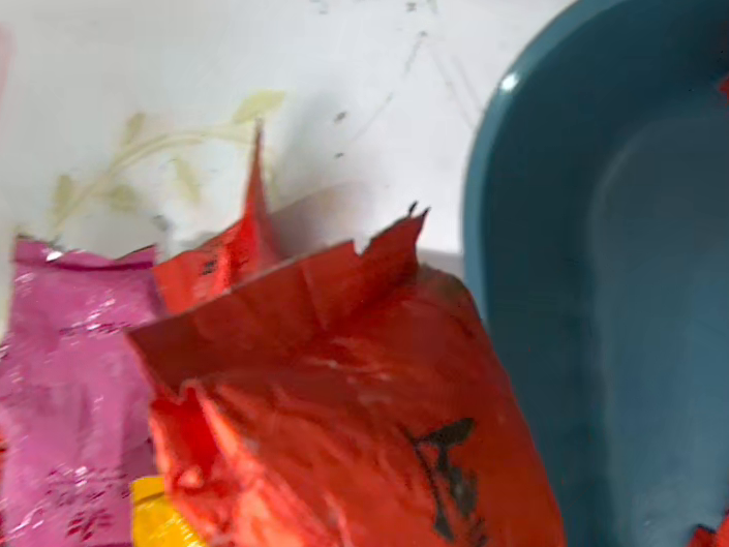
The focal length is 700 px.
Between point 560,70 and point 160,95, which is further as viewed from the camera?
point 160,95

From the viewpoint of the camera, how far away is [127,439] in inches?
11.73

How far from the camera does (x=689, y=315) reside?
0.641 ft

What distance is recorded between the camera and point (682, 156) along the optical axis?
198 mm

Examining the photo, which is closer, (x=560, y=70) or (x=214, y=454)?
(x=214, y=454)

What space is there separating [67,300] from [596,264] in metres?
0.21

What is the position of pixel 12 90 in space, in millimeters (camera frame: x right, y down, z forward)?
(-181, -89, 396)

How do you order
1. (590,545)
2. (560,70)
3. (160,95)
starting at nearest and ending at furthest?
(560,70)
(590,545)
(160,95)

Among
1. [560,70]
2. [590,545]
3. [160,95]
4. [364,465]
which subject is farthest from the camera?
[160,95]

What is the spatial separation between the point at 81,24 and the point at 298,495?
34.6 centimetres

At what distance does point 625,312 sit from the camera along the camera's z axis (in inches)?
8.09

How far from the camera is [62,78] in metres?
0.37

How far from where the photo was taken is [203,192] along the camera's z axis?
0.32 metres

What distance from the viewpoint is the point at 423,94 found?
0.25 metres

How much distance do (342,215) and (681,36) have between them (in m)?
0.14

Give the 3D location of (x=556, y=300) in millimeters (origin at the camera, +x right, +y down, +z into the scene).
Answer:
(56, 7, 193)

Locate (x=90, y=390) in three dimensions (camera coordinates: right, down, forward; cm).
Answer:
(-10.9, 4.5, 30.0)

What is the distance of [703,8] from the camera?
0.15m

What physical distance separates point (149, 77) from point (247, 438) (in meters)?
0.29

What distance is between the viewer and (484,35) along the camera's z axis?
240 mm

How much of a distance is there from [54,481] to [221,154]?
139mm

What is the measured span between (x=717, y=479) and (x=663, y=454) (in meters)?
0.02
